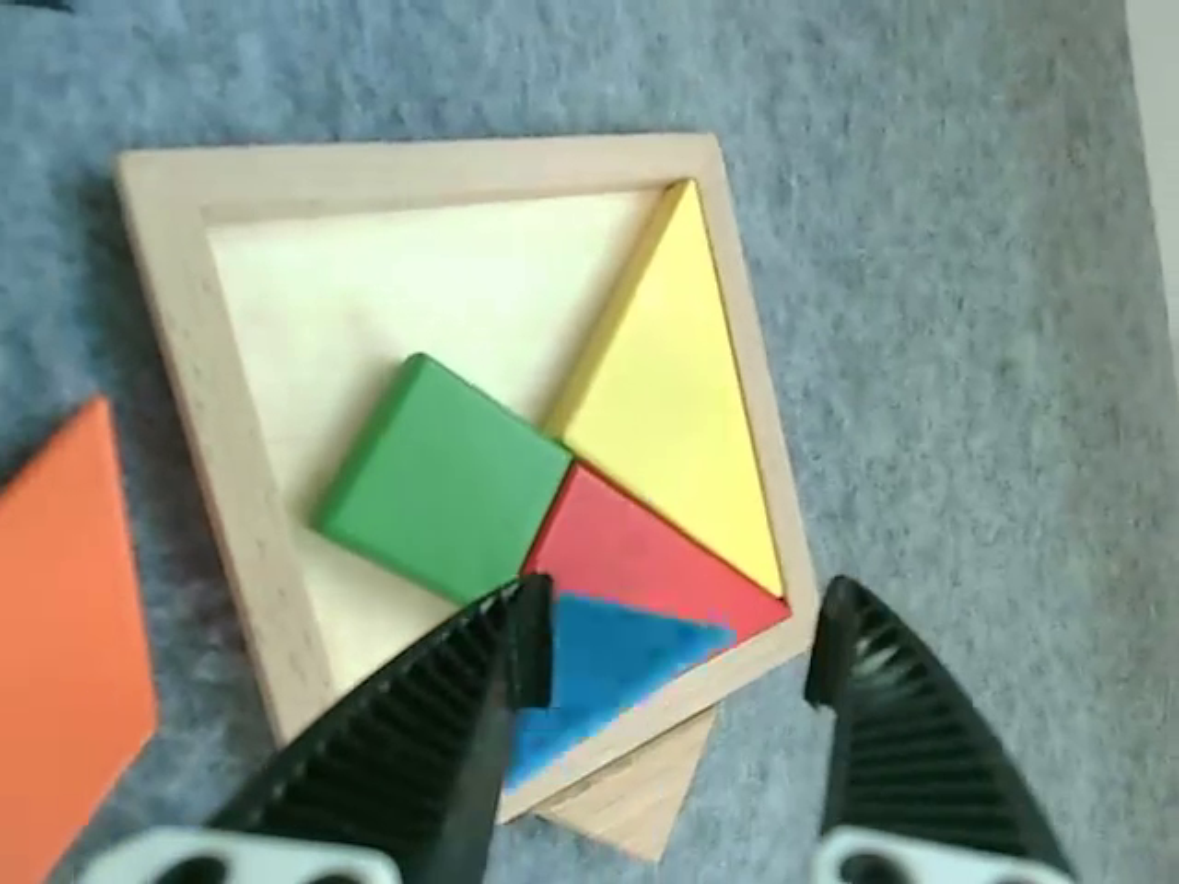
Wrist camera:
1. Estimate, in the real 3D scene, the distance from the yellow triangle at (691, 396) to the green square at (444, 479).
approx. 2.4 in
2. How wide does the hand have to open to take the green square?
approx. 1.4 in
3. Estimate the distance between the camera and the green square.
approx. 5.6 in
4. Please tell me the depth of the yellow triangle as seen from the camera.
approx. 7.0 in
